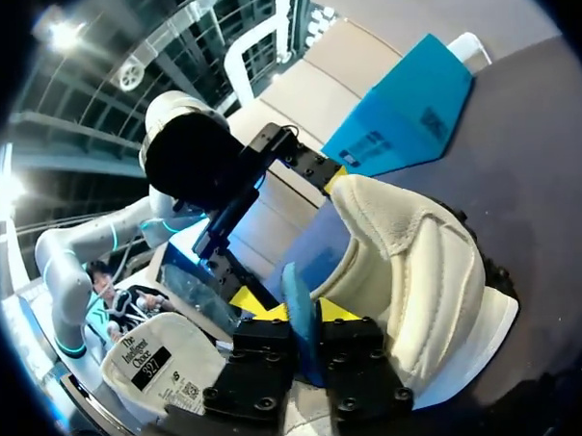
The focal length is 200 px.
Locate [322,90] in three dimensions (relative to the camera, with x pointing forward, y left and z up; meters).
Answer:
(2.031, -0.334, 1.500)

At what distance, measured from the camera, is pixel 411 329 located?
59mm

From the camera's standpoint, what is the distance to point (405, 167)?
0.327 meters

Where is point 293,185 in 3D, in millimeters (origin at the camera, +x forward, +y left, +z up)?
(1874, -21, 305)

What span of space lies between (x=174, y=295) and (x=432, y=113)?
2.848 m

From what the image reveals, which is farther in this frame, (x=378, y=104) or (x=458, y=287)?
(x=378, y=104)

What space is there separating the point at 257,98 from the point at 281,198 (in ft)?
4.095

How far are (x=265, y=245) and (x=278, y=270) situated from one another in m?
1.401

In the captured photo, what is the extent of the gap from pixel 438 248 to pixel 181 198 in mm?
171

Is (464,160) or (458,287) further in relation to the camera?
(464,160)

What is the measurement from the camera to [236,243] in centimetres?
215.9

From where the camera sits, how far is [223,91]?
474.4 cm

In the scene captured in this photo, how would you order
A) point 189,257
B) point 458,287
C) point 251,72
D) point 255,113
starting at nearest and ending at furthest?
point 458,287 < point 189,257 < point 255,113 < point 251,72

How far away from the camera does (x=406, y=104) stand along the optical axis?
0.218 meters

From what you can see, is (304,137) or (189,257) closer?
(189,257)

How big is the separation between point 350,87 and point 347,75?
15.7cm

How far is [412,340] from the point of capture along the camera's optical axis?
0.058 metres

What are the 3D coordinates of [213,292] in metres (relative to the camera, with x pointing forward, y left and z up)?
(2.158, 0.928, -0.859)

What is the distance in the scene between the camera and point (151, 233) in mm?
534

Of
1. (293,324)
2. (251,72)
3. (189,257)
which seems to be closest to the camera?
(293,324)

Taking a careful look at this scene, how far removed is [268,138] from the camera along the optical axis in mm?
151

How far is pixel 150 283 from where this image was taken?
223.8cm

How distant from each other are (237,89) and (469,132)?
564.2 cm
